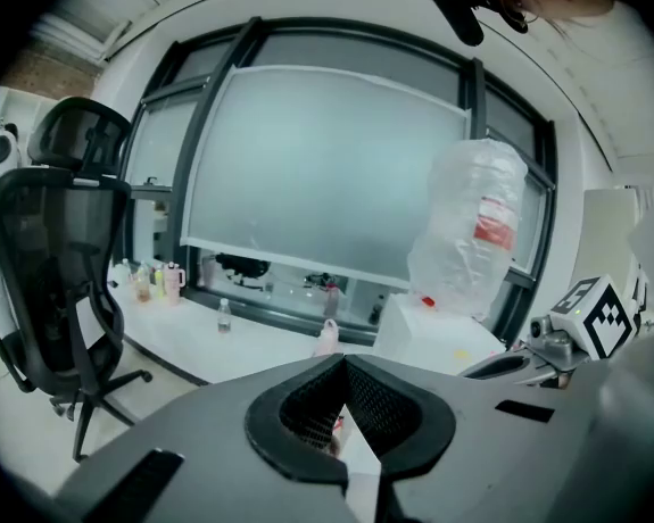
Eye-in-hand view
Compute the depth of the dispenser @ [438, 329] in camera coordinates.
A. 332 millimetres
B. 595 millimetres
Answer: A
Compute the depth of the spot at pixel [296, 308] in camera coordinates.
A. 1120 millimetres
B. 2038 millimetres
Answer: A
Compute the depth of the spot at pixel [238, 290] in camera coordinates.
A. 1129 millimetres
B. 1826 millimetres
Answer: A
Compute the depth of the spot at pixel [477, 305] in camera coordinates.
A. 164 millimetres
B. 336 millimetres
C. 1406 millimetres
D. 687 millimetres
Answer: B
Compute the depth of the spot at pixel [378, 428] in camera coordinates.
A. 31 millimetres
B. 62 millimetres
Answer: B
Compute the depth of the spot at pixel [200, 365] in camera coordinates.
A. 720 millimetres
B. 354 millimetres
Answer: A
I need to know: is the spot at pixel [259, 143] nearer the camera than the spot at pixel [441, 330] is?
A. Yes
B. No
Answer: B
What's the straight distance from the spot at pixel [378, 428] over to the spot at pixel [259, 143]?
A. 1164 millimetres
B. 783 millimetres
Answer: A
